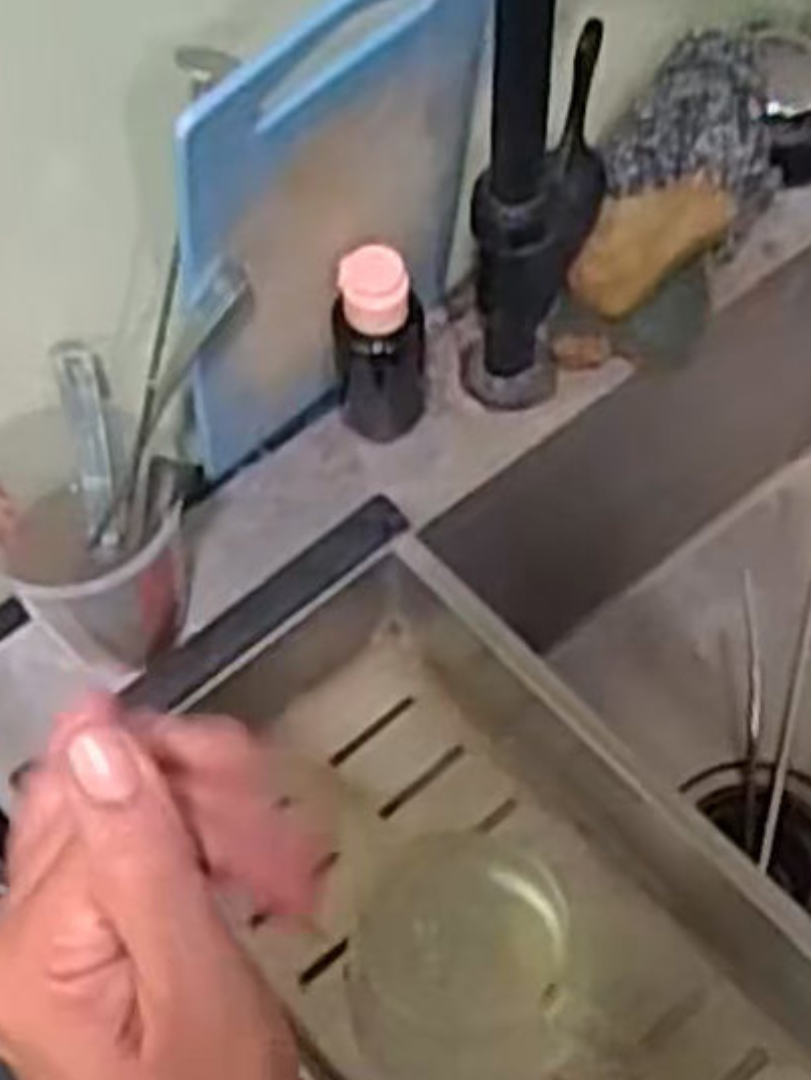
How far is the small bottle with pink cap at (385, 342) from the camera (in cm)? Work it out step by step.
Endpoints: (371, 243), (388, 443)
Physical span: about 8.7 cm
Span in the image = sqrt((388 - 371)^2 + (443 - 243)^2) = 201 px
Focal length: about 1530 px
Distance = focal length * physical span / span in the image = 1530 * 8.7 / 201 = 66.2 cm
